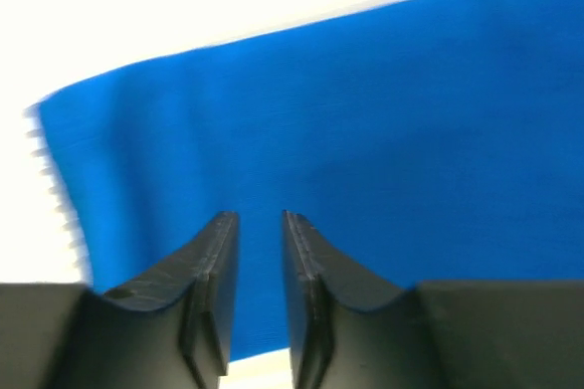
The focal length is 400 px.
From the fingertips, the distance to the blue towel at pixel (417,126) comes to 12.5 centimetres.
